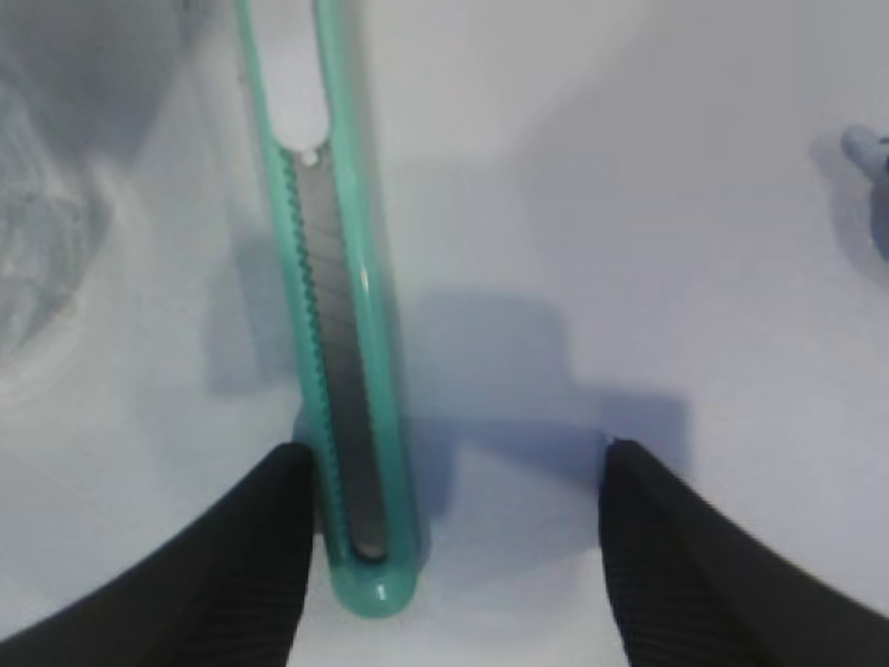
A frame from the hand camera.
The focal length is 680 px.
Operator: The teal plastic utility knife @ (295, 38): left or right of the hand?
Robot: Pretty sure it's left.
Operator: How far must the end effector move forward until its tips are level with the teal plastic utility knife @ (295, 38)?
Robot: 1.4 cm.
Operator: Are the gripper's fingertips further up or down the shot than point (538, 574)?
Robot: In the shot, the gripper's fingertips appear further up.
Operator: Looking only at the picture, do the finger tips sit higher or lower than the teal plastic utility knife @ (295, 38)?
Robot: In the picture, the finger tips appear lower than the teal plastic utility knife @ (295, 38).
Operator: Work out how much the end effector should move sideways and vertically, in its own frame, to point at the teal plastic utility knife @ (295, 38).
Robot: Move 2.6 cm to the left and 7.4 cm up.
